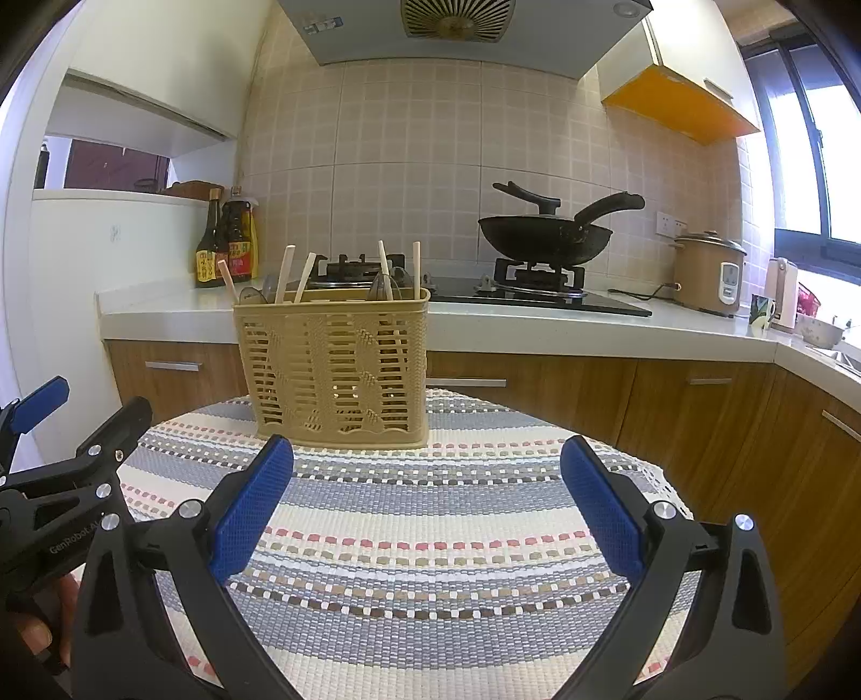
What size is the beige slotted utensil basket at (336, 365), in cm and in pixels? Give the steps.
Physical size ≈ 16.2 cm
Edges: (331, 289), (331, 447)
Size in the image = 447 - 289 = 158 px
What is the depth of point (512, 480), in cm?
26.8
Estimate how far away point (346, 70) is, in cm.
77.6
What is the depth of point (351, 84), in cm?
79.6
